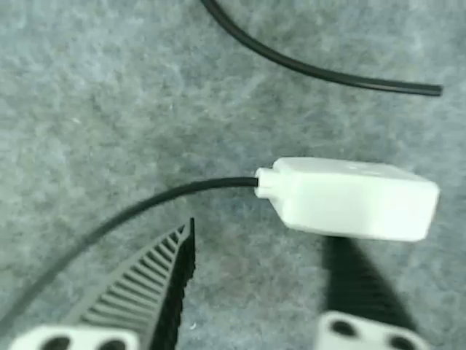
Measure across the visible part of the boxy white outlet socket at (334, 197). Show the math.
True size ≈ 5.6 cm
Edges: (255, 190), (435, 207)
Size in pixels = √((435 − 255)² + (207 − 190)²) = 181 px
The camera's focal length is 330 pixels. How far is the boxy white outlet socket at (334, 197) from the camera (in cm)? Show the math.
Depth = focal length × true size ÷ size in pixels = 330 × 5.6 ÷ 181 = 10.2 cm
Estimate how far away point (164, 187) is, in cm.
12.0
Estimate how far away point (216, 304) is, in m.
0.135
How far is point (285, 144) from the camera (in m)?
0.126
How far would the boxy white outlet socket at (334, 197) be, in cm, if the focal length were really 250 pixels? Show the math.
Depth = focal length × true size ÷ size in pixels = 250 × 5.6 ÷ 181 = 7.7 cm
